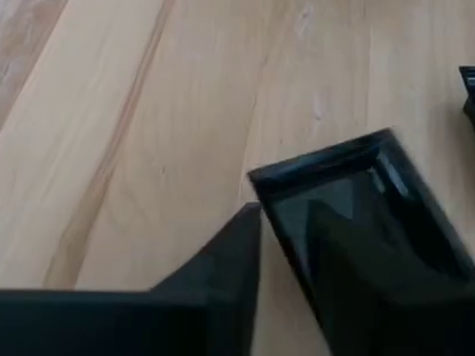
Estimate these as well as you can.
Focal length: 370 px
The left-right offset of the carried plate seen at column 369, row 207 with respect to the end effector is 3.0 cm right.
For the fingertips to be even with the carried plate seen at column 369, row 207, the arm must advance 1.2 cm.
